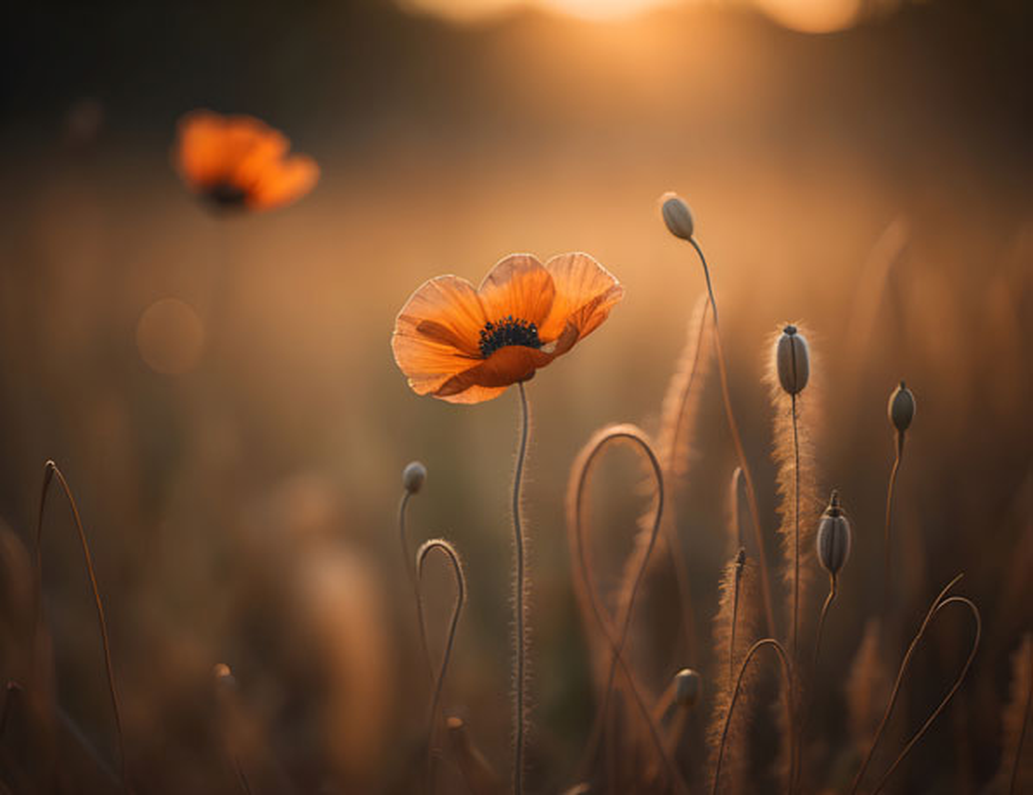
### Could you tell me how long the seed pod at (833, 536) is in the real world (centimetres)?
approximately 2.0 centimeters

### Work out how long the orange poppy flower at (500, 324) is. (Unit: centimetres)
approximately 6.4 centimeters

### How far are the poppy petal at (496, 370) and the seed pod at (833, 536) from each other (centimetres)?
approximately 9.1 centimeters

